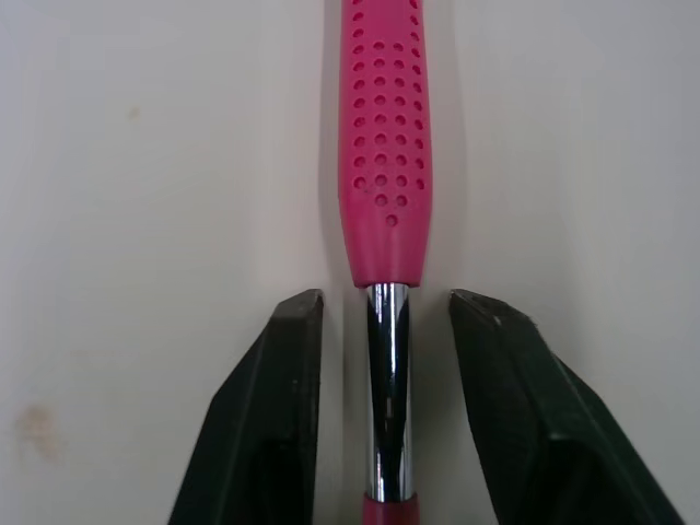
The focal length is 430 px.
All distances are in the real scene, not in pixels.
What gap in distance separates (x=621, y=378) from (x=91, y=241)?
0.133 m

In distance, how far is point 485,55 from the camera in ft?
0.380

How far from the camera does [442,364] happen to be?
10.1cm

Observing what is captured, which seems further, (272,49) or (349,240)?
(272,49)

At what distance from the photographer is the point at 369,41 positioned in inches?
3.77

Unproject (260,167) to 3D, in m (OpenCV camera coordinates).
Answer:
(-0.024, -0.025, 0.109)

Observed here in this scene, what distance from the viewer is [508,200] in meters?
0.109

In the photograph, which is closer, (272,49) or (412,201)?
(412,201)

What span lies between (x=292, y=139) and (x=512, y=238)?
0.201 feet

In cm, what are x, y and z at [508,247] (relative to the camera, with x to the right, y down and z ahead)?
(3.8, -0.4, 10.7)

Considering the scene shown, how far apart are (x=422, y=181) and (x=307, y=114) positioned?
4.1cm

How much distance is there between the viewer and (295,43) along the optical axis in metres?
0.115

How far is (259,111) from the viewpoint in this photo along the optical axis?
0.112m

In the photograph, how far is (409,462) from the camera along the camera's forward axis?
8.5 cm

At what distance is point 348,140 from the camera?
0.306ft

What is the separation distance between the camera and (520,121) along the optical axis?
0.112 metres

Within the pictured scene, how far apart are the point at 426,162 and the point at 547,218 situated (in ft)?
0.128

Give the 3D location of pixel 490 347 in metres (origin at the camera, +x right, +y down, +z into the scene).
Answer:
(0.024, 0.014, 0.075)

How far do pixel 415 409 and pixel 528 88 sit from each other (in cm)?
8.8

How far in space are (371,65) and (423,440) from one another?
0.084 m
